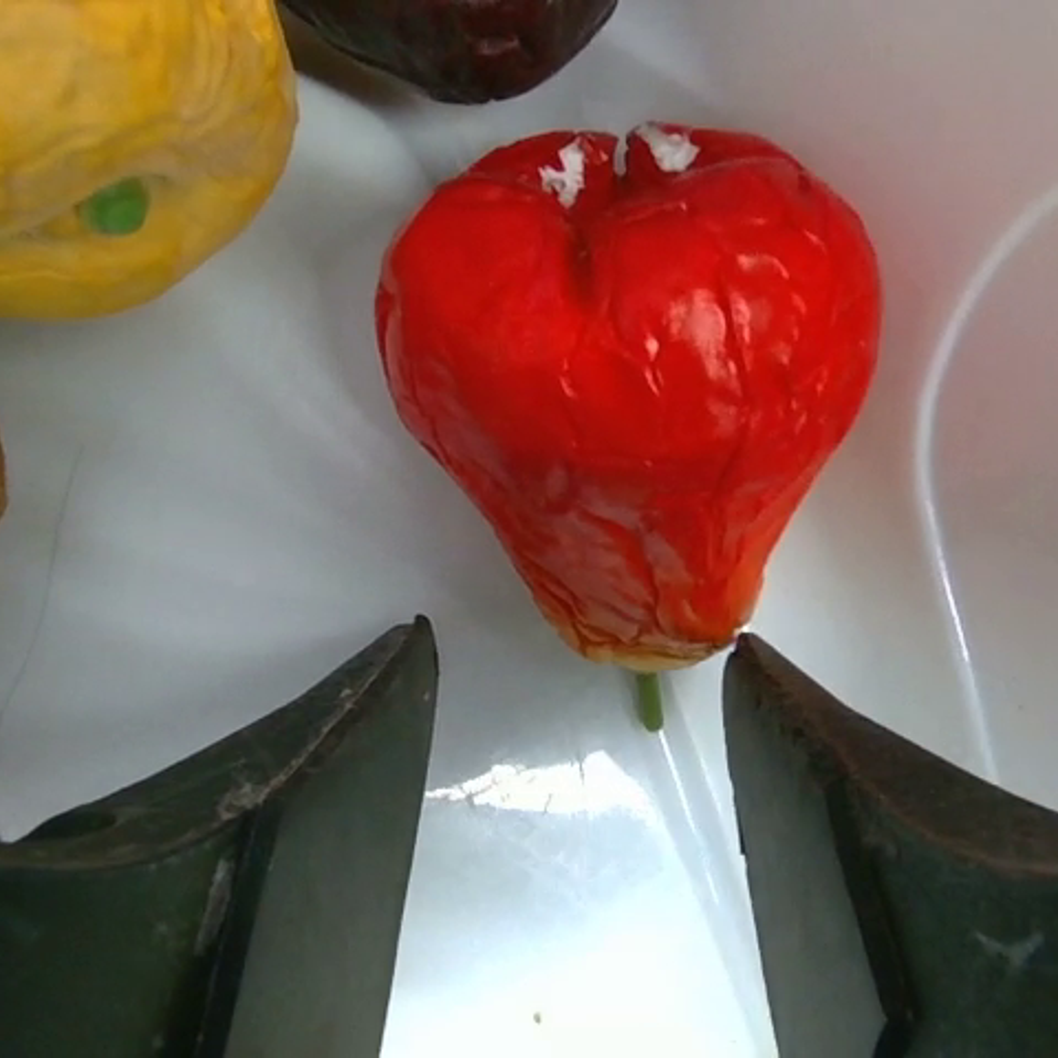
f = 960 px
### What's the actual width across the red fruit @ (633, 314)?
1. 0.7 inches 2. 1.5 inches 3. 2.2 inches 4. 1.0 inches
3. 2.2 inches

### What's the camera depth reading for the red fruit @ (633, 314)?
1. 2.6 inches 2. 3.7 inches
2. 3.7 inches

